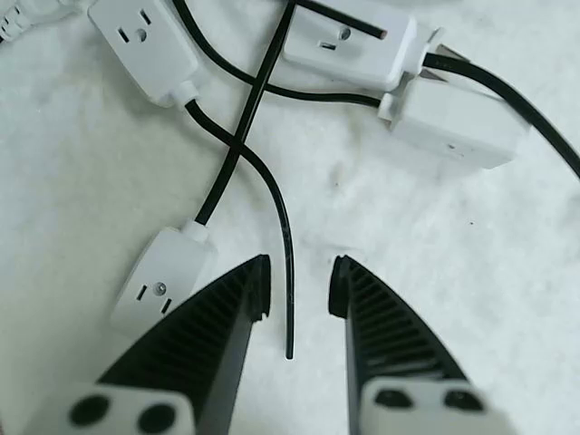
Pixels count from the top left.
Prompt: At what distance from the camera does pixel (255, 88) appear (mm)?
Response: 179 mm.

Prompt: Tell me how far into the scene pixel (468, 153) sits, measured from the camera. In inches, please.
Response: 6.5 in.

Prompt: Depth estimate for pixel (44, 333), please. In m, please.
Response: 0.196 m.

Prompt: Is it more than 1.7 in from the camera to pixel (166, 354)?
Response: Yep.

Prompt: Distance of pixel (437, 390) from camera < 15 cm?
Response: Yep.

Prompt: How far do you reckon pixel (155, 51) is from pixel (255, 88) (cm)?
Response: 4.2 cm.

